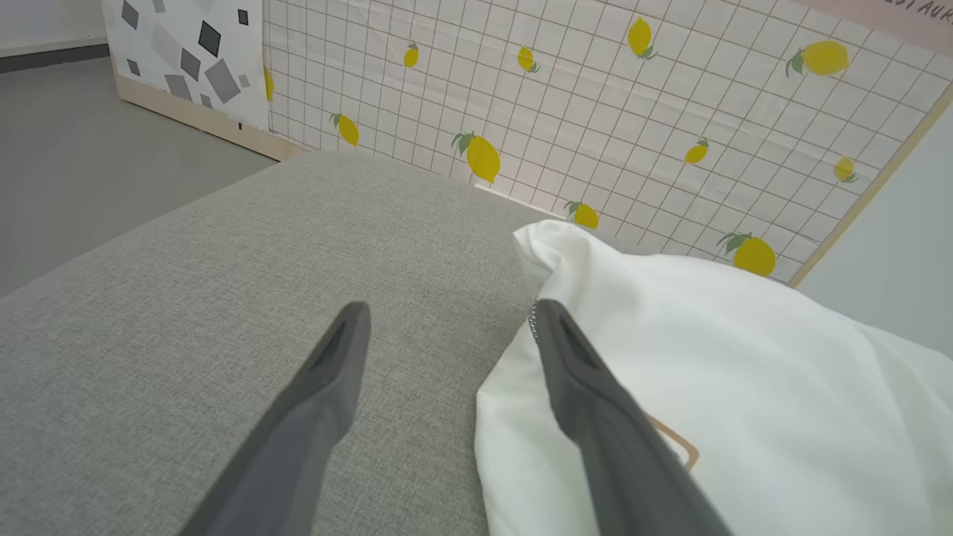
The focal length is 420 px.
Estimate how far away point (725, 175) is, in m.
0.754
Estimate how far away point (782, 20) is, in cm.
61.7
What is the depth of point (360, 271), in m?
0.281
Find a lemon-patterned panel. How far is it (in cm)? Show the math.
Location: (575, 95)
Endpoints: (266, 24), (883, 162)
Apparent size = √((883 − 266)² + (162 − 24)²) = 632 px
Real size ≈ 119.8 cm
Distance from the camera = focal length × real size ÷ apparent size = 420 × 119.8 ÷ 632 = 79.6 cm
